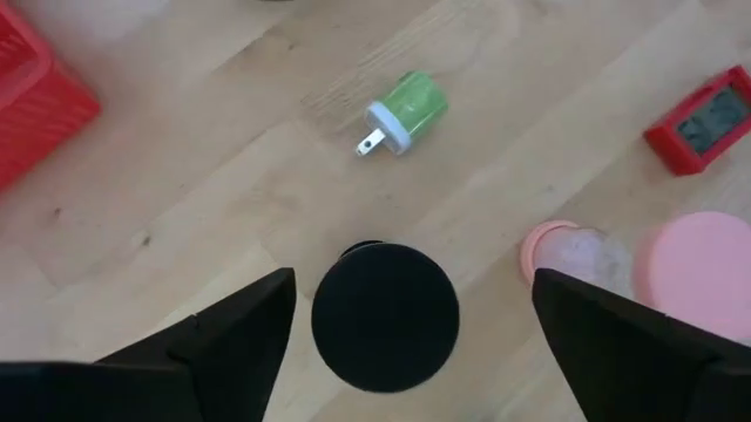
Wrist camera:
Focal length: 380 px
How far does the plug adapter at (403,110) sit from the gripper fingertips? Measure in centimeters. Tell me briefly.
The gap from the gripper tips to the plug adapter at (403,110) is around 10.7 centimeters.
